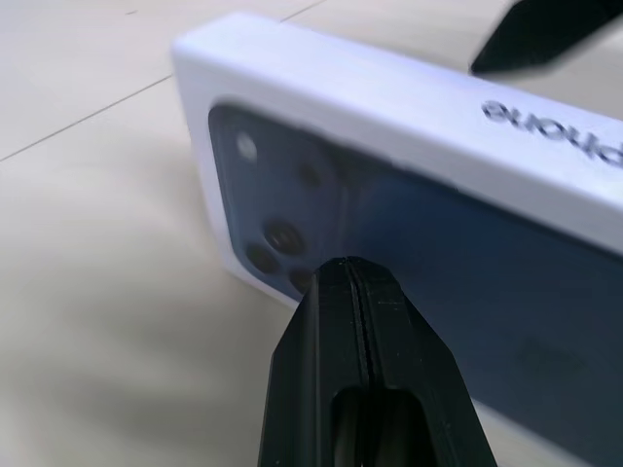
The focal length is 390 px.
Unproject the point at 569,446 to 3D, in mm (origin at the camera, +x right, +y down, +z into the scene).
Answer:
(63, 51, 92)

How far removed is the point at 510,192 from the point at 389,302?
2.9 cm

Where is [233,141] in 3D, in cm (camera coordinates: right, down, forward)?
(-2.0, -2.4, 9.6)

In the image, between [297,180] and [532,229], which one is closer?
[532,229]

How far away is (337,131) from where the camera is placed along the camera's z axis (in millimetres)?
78

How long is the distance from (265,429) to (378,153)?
0.174 feet

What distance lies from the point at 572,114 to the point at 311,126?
0.052 m

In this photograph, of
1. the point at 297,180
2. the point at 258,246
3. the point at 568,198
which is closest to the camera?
the point at 568,198

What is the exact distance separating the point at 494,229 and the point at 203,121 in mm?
72

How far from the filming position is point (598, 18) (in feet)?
0.346

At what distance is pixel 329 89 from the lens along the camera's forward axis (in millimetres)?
77

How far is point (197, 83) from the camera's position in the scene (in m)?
0.091

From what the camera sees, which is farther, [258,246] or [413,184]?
[258,246]

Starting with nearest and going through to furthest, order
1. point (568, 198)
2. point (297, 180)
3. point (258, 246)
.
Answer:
point (568, 198), point (297, 180), point (258, 246)

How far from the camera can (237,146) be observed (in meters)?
0.096

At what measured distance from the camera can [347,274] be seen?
0.258 feet

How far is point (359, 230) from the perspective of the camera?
0.298ft

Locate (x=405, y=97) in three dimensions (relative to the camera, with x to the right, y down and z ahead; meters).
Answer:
(0.019, -0.028, 0.076)

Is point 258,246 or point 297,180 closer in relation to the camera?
point 297,180

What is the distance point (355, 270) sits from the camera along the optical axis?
8.0cm

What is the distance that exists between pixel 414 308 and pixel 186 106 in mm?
74

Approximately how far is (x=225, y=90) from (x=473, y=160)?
0.056 metres

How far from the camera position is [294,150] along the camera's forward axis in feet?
0.284
